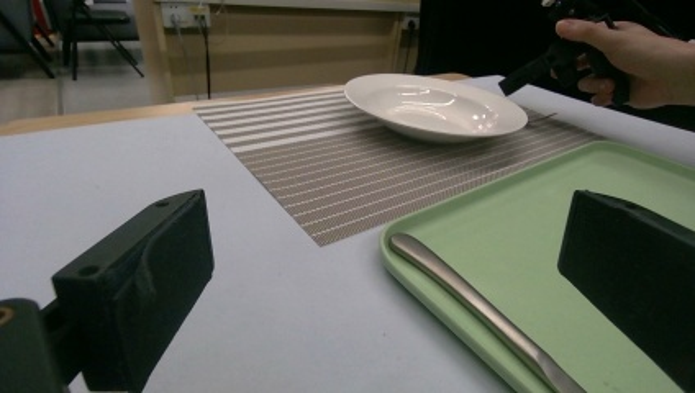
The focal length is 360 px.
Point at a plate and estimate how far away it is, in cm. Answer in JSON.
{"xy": [435, 110], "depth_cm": 47.7}
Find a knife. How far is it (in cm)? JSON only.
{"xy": [407, 246], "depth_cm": 22.8}
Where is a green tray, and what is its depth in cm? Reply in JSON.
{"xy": [494, 230], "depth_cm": 26.6}
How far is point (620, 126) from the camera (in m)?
0.518
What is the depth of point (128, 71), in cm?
283.9
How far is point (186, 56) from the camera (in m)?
1.413
